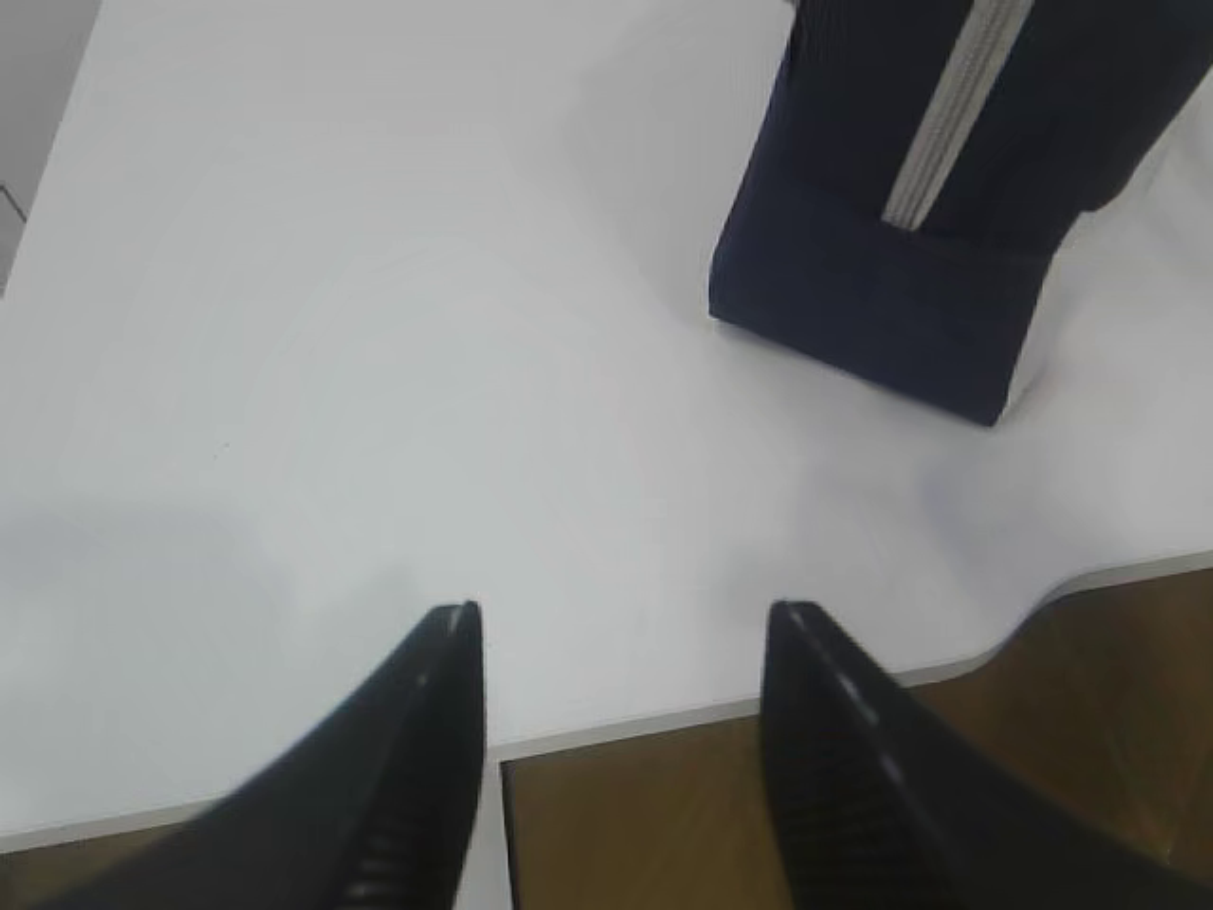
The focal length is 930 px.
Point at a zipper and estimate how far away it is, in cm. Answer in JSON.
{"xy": [992, 29], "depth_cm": 27.5}
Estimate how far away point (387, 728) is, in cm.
8.6
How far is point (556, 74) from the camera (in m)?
0.600
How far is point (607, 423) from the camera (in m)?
0.430
